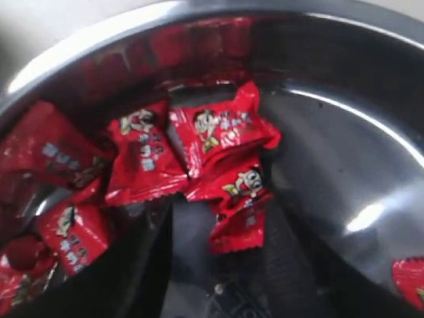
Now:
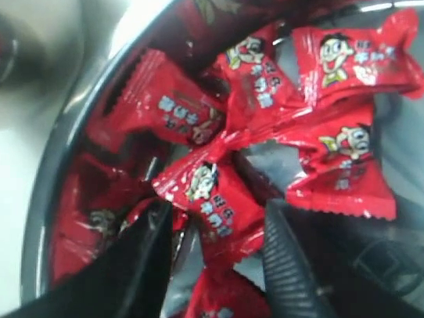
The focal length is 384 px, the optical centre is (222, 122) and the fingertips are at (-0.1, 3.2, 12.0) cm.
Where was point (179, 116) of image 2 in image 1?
[61, 161]
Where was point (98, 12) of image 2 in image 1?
out of view
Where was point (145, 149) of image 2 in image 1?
[24, 188]
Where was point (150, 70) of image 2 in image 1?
[37, 119]
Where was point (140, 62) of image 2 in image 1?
[28, 111]
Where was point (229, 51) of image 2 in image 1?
[122, 119]
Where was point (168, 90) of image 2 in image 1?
[53, 138]
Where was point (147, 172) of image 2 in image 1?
[24, 210]
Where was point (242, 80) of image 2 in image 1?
[129, 145]
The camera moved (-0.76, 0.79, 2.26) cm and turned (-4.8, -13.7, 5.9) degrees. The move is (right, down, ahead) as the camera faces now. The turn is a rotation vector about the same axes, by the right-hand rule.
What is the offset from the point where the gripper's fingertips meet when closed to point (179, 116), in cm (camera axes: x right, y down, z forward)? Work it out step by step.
Same point in image 1: (61, 161)
Lens distortion: small
Corrected for the turn = (61, 161) rotated by (4.8, 13.7, -5.9) degrees = (164, 138)
Disparity in y = 138 - 116 = 22 px
Pixels from centre = 138 - 122 = 16 px
Depth = (focal length * move down - pixels from centre * move ahead) / disparity = (384 * 0.79 - 16 * 2.26) / 22 = (303.36 - 36.16) / 22 = 267.2 / 22 = 12.1 cm
Right of the camera = (x - centre x) * depth / focal length = (179 - 222) * 12.1 / 384 = -1.4 cm
Down from the camera = (y - centre y) * depth / focal length = (116 - 122) * 12.1 / 384 = -0.2 cm
Offset = (right, down, depth) - fingertips = (-1.4, -0.2, 12.1) - (-0.1, 3.2, 12.0) = (-1.3, -3.4, 0.1) cm
Between the fingers? no
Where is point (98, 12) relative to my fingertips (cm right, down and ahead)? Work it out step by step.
Same point in image 1: out of view, so can't triangulate
Estimated depth ≈ 15.2 cm
Right of the camera = (x - centre x) * depth / focal length = (98 - 222) * 15.2 / 384 = -4.9 cm
Down from the camera = (y - centre y) * depth / focal length = (12 - 122) * 15.2 / 384 = -4.4 cm
Offset = (right, down, depth) - fingertips = (-4.9, -4.4, 15.2) - (-0.1, 3.2, 12.0) = (-4.8, -7.6, 3.2) cm
Between the fingers? no
